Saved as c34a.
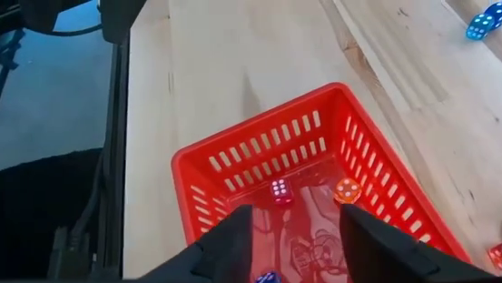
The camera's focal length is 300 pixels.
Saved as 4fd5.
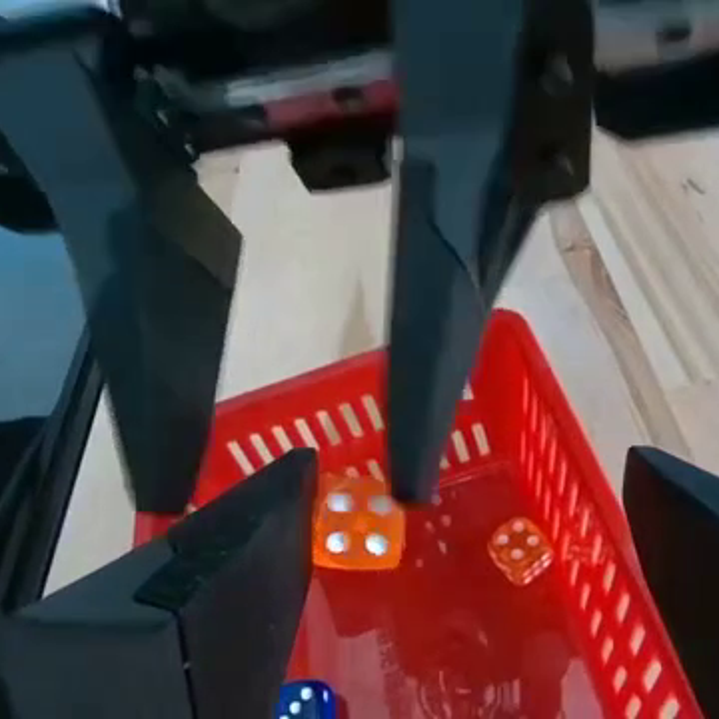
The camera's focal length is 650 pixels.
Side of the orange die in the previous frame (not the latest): right.
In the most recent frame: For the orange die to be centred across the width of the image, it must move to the left.
